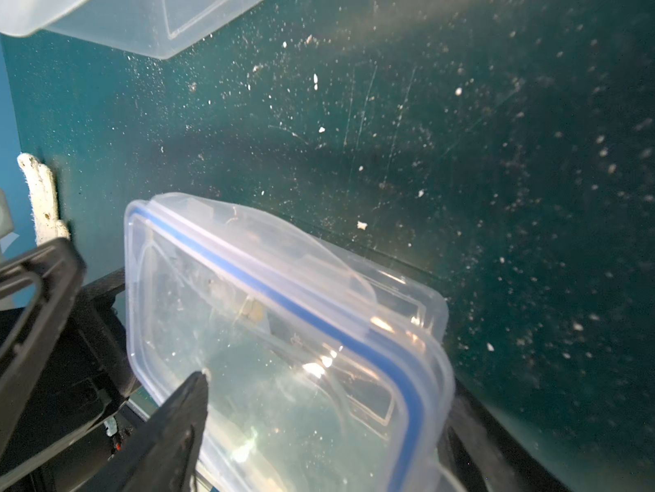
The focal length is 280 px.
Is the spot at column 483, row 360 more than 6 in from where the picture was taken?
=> Nope.
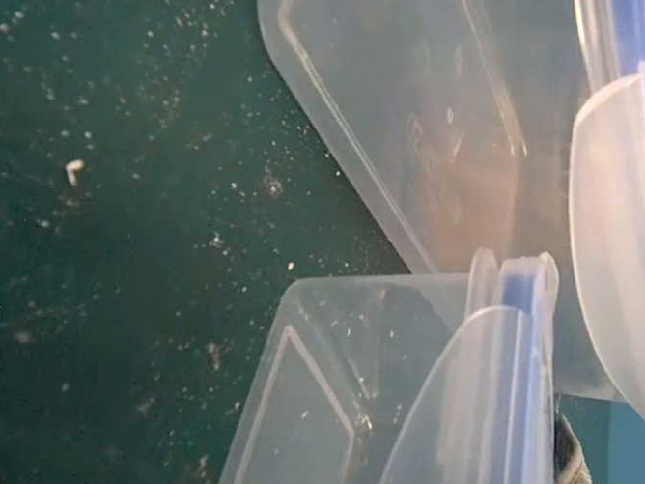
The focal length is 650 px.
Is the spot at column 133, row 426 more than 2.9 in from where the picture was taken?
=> Yep.
